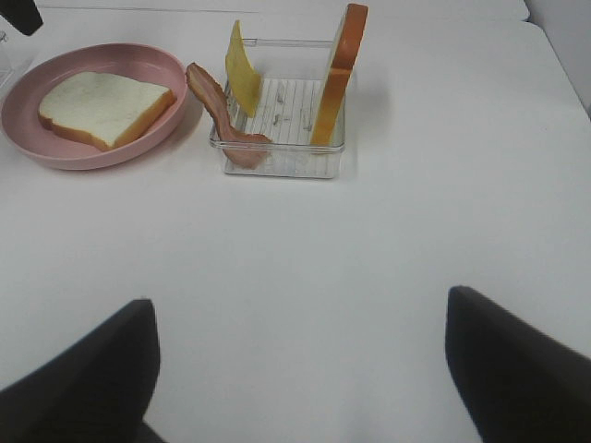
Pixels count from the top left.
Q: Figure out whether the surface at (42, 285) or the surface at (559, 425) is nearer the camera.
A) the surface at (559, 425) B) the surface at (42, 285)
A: A
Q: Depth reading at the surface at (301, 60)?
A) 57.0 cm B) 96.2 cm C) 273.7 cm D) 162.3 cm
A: A
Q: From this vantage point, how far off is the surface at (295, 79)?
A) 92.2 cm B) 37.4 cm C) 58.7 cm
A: C
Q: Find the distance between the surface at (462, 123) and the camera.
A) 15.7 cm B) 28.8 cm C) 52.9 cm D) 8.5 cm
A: C
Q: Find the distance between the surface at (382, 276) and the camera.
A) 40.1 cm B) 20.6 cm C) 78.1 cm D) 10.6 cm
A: A
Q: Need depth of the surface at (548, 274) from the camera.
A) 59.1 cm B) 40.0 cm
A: B
